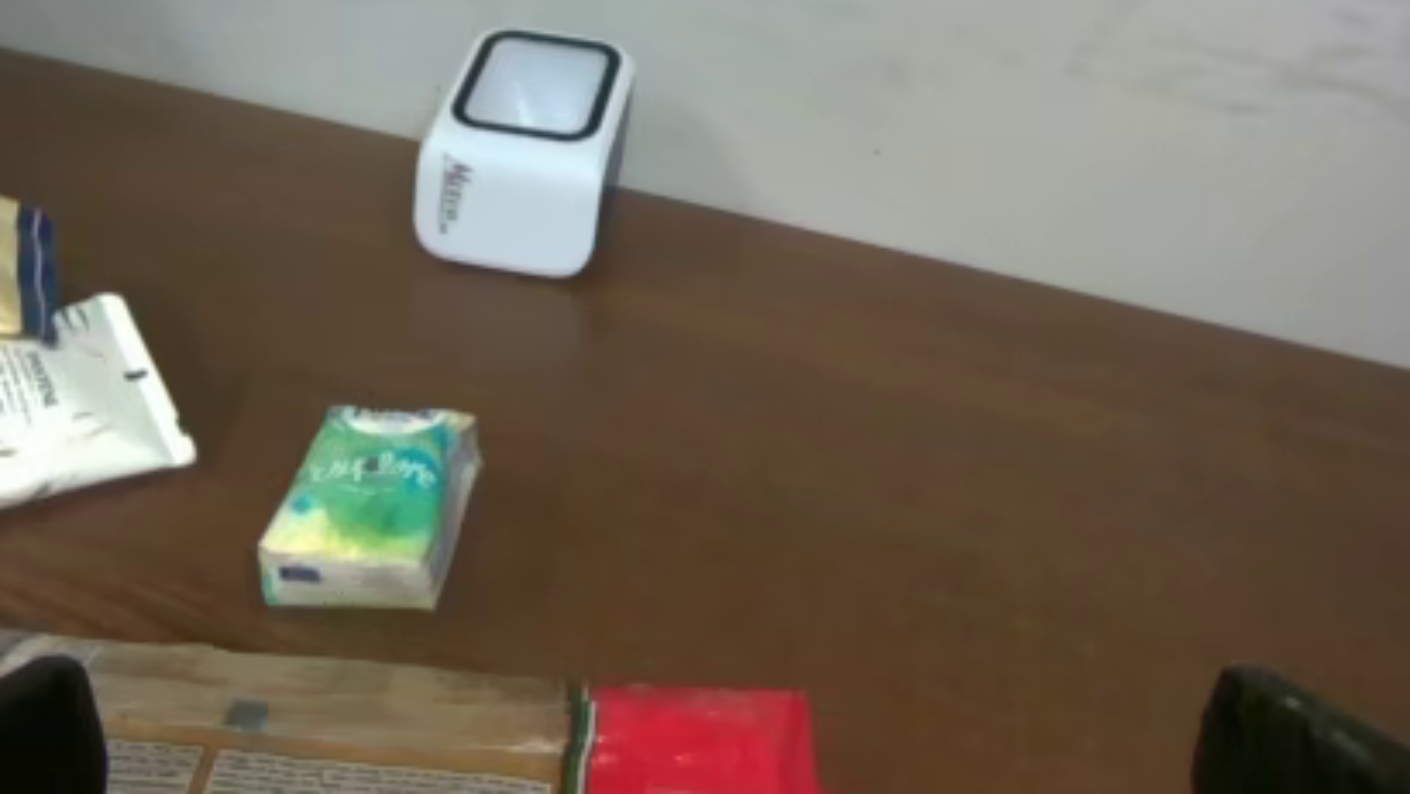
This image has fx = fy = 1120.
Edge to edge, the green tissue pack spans 5.5 centimetres.
